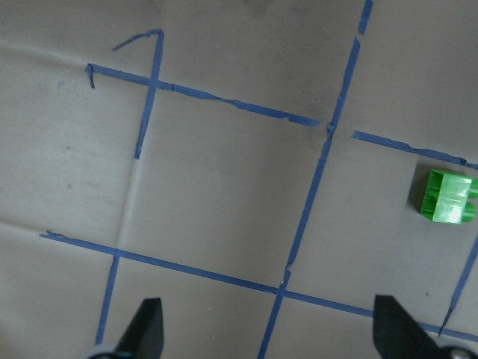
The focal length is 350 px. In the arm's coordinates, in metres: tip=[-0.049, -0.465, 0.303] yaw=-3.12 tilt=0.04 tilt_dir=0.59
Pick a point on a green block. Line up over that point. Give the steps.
Green block: pixel (445, 205)
Spot straight below the gripper: (257, 191)
Error right in the picture: about 0.236 m
Error up in the picture: about -0.017 m
Picture right, in the arm's axes = (cos(yaw), sin(yaw)) = (cos(-3.12), sin(-3.12)) = (-1.000, -0.022)
Picture up, in the arm's axes = (-sin(yaw), cos(yaw)) = (0.022, -1.000)
Move = error right * picture right + error up * picture up = 0.236 * (-1.000, -0.022) + (-0.017) * (0.022, -1.000) = (-0.236, 0.012) m
Goal = tip + move = (-0.049, -0.465) + (-0.236, 0.012) = (-0.285, -0.453) m
Length of the move = sqrt((-0.236)^2 + 0.012^2) = 0.236 m
Lined up already (within 0.02 m)? 0.236 >= 0.02, so no
